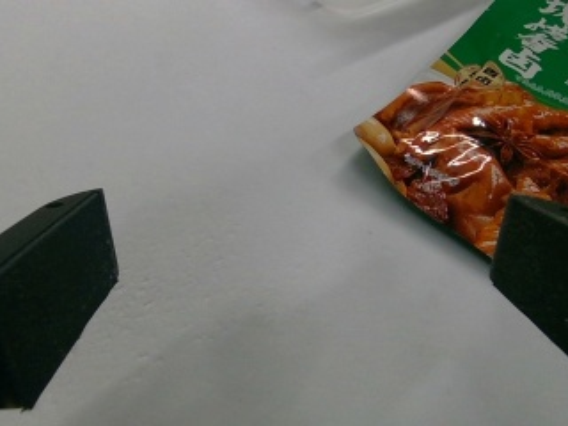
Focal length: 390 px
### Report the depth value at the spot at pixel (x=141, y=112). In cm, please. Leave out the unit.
19.5

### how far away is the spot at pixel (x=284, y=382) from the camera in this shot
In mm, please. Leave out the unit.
126

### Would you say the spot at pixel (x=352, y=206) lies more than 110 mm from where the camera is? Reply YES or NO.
YES

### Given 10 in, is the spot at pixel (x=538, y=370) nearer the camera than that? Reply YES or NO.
YES

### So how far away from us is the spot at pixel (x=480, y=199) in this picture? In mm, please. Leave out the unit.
159

